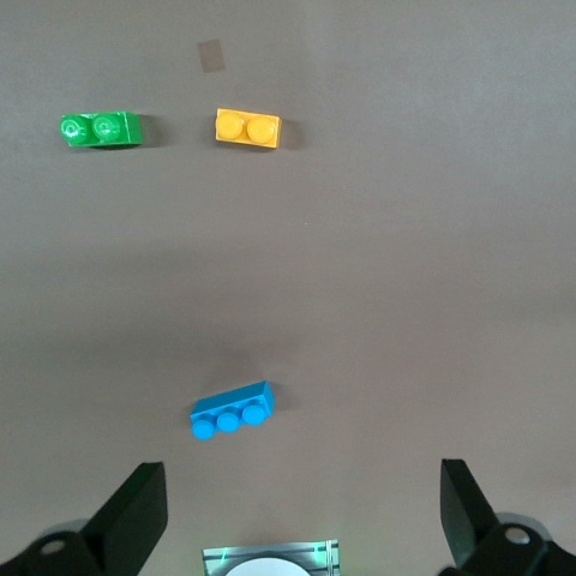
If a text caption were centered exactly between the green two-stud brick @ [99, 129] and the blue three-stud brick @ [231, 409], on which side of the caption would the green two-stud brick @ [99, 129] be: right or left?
left

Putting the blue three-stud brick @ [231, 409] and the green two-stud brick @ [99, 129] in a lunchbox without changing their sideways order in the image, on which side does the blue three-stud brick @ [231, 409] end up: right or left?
right

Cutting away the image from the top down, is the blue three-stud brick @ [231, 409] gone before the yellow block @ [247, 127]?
no

